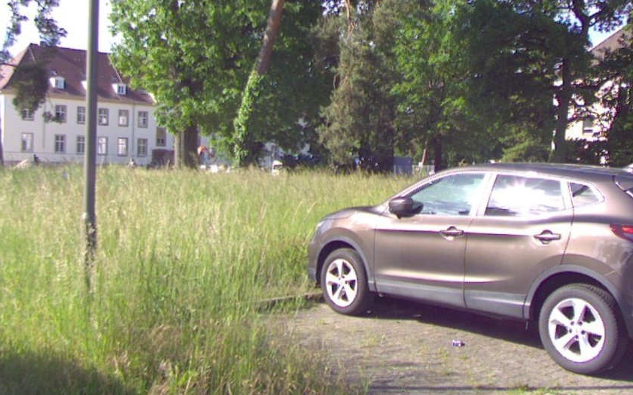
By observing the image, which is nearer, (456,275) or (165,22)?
(456,275)

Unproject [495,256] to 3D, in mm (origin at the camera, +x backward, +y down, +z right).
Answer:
(-6422, 489, 1531)

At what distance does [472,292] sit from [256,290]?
8.08 ft

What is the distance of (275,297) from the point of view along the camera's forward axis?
7907 mm

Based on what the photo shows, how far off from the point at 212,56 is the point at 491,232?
26390 millimetres

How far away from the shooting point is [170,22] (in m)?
31.8

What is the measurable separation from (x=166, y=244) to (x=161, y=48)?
2776 centimetres

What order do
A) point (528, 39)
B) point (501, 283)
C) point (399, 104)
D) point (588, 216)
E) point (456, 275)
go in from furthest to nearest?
point (399, 104), point (528, 39), point (456, 275), point (501, 283), point (588, 216)

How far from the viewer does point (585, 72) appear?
4088cm

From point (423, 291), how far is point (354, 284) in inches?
40.4

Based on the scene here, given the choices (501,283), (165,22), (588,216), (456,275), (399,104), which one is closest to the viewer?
(588,216)

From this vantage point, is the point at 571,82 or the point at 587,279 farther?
the point at 571,82

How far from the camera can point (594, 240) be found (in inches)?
226

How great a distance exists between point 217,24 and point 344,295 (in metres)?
25.7

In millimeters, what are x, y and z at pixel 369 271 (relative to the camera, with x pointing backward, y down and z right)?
(-7616, 724, 531)

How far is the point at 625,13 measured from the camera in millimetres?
48862

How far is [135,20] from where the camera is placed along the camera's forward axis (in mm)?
33303

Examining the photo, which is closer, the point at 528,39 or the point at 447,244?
the point at 447,244

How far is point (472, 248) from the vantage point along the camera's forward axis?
6570 mm

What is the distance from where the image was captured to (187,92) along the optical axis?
3327cm

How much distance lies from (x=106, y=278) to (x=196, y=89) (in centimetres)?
2938

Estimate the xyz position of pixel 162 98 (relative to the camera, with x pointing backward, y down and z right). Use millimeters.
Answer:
(-34772, -4447, -7199)

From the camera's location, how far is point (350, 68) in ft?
94.5
